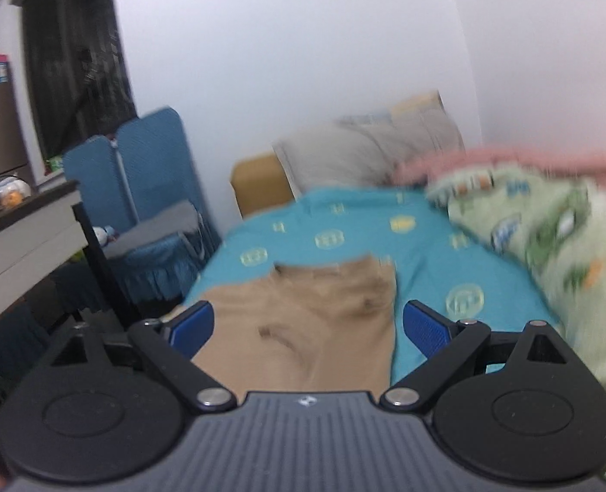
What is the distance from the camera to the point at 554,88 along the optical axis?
61.2 centimetres

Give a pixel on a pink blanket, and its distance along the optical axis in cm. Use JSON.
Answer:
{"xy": [520, 159], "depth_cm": 64.6}

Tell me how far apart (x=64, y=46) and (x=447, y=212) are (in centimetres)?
209.9

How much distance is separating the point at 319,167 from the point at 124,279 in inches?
33.67

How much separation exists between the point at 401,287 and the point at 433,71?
102.2 cm

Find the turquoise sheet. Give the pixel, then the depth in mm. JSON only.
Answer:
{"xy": [434, 271], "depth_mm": 594}

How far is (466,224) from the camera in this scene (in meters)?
0.646

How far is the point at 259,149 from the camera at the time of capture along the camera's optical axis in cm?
130.0

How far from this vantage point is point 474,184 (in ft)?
2.200

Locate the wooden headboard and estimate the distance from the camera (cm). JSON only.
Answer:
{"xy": [261, 181], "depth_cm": 120.2}

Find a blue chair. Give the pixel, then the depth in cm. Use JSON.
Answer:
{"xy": [148, 202], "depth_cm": 138.6}

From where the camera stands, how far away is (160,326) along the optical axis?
0.312ft

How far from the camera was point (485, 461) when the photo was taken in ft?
0.119

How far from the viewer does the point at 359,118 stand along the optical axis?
1.116 m

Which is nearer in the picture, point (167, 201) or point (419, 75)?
point (419, 75)

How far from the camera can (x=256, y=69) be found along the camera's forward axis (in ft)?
3.823

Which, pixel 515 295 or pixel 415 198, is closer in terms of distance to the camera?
pixel 515 295

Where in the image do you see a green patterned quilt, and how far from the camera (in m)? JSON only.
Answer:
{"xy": [563, 254], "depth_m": 0.340}

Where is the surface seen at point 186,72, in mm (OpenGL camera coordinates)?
(-513, 746, -1186)

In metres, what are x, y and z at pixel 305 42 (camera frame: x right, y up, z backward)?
(0.006, 0.811, -1.104)

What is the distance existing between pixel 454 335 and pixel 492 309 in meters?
0.442

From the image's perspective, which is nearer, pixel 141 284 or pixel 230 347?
pixel 230 347

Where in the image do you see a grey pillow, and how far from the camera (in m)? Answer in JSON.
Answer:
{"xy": [347, 159], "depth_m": 1.062}
